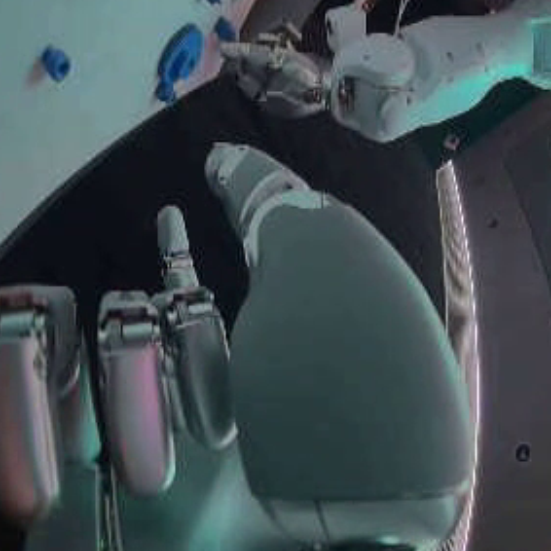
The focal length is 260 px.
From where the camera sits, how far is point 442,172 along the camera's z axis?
2.243m

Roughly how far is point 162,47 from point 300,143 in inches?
35.93

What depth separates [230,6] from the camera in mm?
252

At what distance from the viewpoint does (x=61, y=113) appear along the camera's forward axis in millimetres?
138

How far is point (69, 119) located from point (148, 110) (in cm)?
13.3

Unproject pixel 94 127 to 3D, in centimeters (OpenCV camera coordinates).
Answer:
(-16.7, -11.1, 19.2)

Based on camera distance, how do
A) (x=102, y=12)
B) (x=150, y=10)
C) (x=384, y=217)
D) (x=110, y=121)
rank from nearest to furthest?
(x=102, y=12) < (x=150, y=10) < (x=110, y=121) < (x=384, y=217)

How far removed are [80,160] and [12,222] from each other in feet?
0.277

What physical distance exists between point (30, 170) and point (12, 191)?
0.020 metres

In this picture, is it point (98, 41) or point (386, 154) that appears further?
point (386, 154)

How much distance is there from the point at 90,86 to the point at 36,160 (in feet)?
0.210

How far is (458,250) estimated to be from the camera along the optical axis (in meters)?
1.738

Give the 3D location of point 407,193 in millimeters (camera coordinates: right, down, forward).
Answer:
(935, -448, 1695)

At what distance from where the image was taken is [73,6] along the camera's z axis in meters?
0.084

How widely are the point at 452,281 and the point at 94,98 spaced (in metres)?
2.057

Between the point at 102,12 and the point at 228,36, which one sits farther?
the point at 228,36

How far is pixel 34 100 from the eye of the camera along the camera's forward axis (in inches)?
4.04

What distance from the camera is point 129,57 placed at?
6.69 inches

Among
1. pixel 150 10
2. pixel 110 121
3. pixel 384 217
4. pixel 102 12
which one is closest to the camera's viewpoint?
pixel 102 12

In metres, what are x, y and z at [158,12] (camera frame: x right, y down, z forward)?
(-0.092, -0.176, 0.161)

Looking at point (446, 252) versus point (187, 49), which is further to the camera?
point (446, 252)

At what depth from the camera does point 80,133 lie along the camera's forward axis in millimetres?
178

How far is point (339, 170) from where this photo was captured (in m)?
1.192
